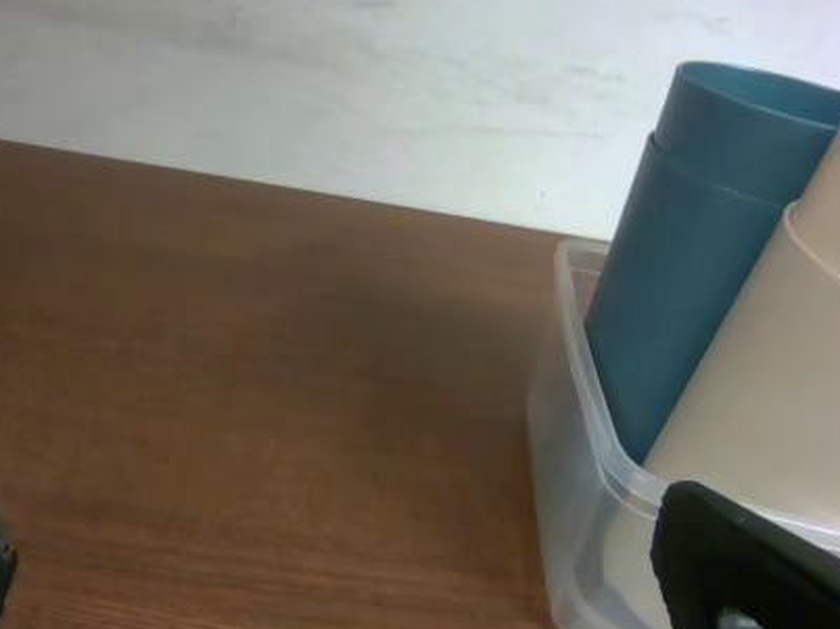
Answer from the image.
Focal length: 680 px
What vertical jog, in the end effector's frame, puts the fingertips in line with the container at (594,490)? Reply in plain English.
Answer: The up/down offset of the container at (594,490) from the tool axis, in the gripper's own frame, is 10.0 cm down.
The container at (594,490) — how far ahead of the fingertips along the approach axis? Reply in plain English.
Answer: Along the gripper's pointing direction, the container at (594,490) lies ahead of the fingertips by 11.3 cm.
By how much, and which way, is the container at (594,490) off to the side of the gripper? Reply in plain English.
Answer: The arm's lateral step to align the jaws with the container at (594,490) is 9.1 cm right.
